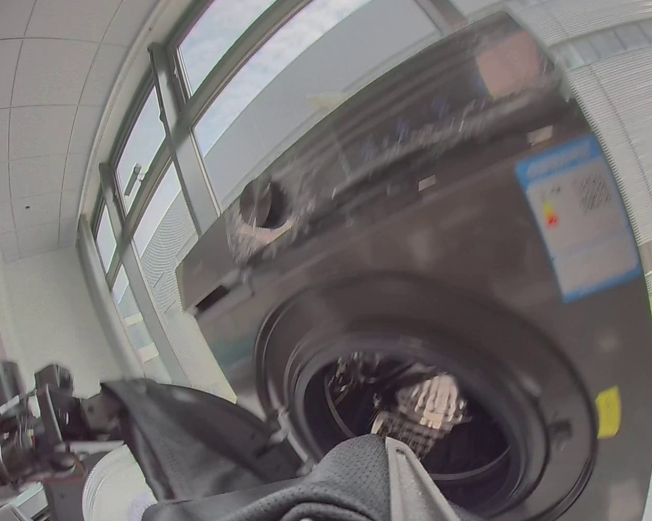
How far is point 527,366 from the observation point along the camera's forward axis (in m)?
0.18

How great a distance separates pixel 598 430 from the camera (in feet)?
0.43

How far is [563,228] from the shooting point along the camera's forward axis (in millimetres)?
147

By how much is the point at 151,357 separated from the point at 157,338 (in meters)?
0.52

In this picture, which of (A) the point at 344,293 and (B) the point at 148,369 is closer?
(A) the point at 344,293

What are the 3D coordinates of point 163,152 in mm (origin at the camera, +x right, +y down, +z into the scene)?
(-1177, -791, 1787)

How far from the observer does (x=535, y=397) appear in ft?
0.58

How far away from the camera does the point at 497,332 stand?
191 millimetres

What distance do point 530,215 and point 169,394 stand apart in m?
0.47

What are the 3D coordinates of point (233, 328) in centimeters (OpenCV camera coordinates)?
(-14.2, 9.9, 39.5)

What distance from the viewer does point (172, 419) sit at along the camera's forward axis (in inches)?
12.74

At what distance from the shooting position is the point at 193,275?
1.396 ft

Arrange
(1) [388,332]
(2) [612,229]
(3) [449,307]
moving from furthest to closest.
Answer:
(1) [388,332]
(3) [449,307]
(2) [612,229]

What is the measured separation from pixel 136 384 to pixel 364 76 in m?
1.21

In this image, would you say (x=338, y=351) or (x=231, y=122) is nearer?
(x=338, y=351)

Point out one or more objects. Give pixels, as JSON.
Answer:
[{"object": "black T-shirt", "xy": [340, 503]}]

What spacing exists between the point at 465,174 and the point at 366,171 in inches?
3.17

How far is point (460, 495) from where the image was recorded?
0.874 ft
